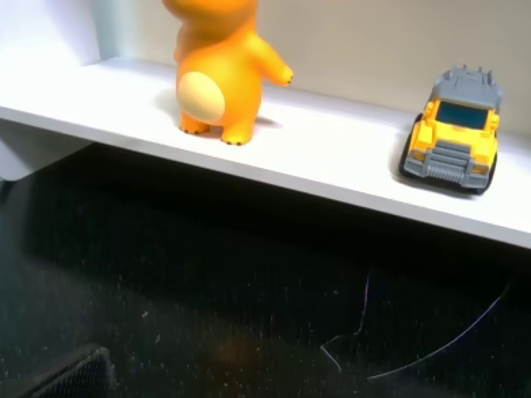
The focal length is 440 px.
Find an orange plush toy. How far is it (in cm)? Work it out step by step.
Position in the image: (225, 56)
Edge pixels: (178, 75), (284, 61)
Size in the image = sqrt((284 - 178)^2 + (75 - 61)^2) = 107 px
Real size ≈ 7.8 cm
Depth = focal length * real size / size in the image = 440 * 7.8 / 107 = 32.1 cm
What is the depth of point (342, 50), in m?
0.441
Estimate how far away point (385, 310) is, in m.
0.337
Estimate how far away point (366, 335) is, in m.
0.314
